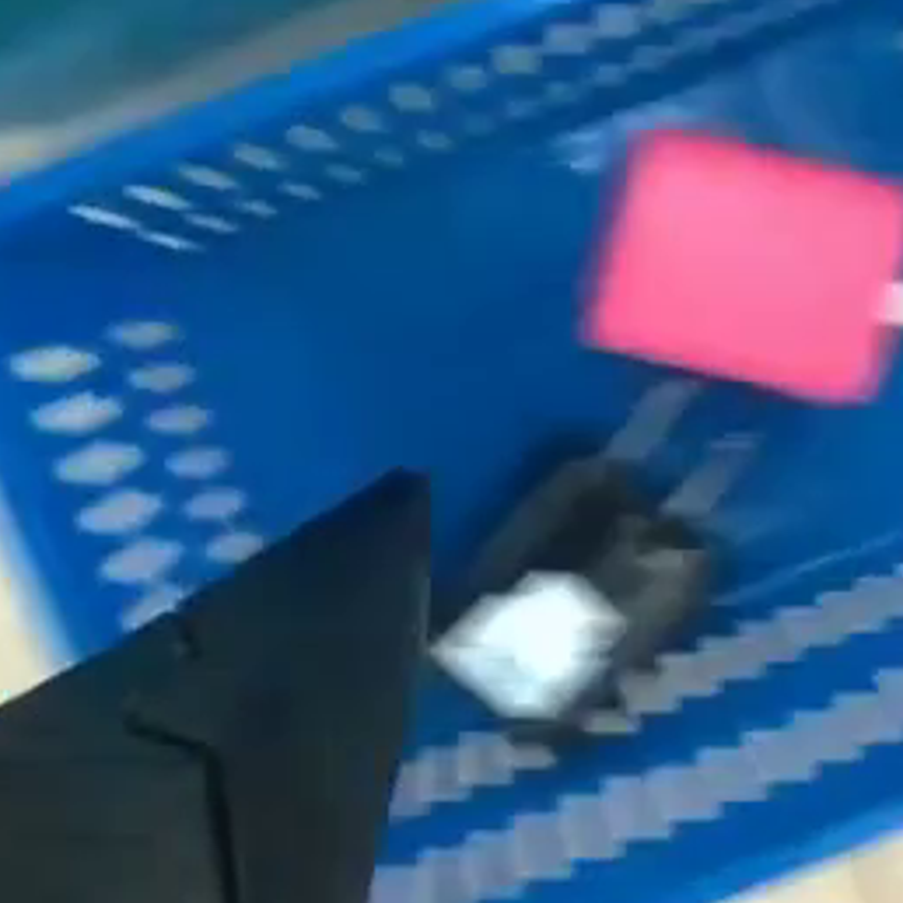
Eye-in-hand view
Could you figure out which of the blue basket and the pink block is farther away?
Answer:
I think the blue basket.
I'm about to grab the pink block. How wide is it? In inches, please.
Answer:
Looks like 1.6 inches.
